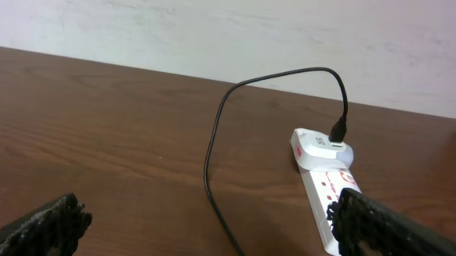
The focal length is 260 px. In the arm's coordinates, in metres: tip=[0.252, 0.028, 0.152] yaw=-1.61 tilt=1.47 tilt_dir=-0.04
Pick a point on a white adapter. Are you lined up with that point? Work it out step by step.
White adapter: at (324, 157)
Going straight down, the gripper lands: below the image
Error right in the image ≈ 0.168 m
Error up in the image ≈ 0.199 m
Image right, in the arm's axes = (cos(yaw), sin(yaw)) = (cos(-1.61), sin(-1.61)) = (-0.039, -0.999)
Image up, in the arm's axes = (-sin(yaw), cos(yaw)) = (0.999, -0.039)
Move = error right · image right + error up · image up = 0.168 · (-0.039, -0.999) + 0.199 · (0.999, -0.039) = (0.192, -0.176) m
Goal = tip + move = (0.252, 0.028) + (0.192, -0.176) = (0.444, -0.148) m
Distance to move = √(0.192² + (-0.176)²) = 0.260 m
Lined up (within 0.02 m)? 0.260 ≥ 0.02, so no
